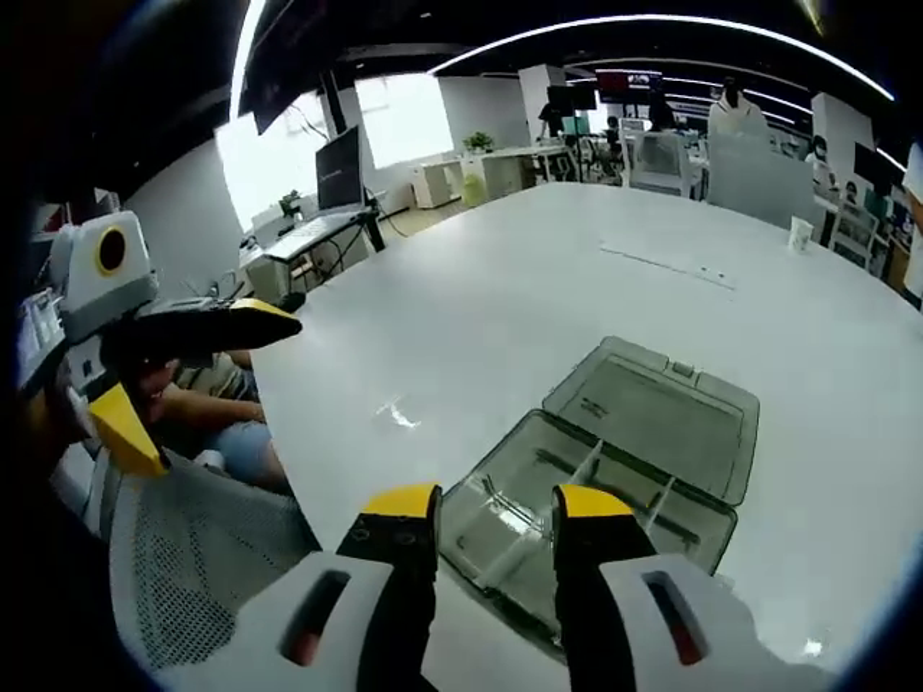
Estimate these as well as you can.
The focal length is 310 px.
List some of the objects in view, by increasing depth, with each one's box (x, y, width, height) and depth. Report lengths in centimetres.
- transparent plastic compartment box: [440, 337, 319, 312], 21.3 cm
- black monitor: [316, 127, 47, 83], 68.0 cm
- white office chair: [629, 133, 63, 66], 149.9 cm
- black monitor: [547, 85, 27, 32], 271.5 cm
- white cabinet: [462, 156, 62, 44], 364.4 cm
- green potted plant: [463, 131, 30, 22], 367.4 cm
- white cabinet: [411, 163, 48, 46], 409.7 cm

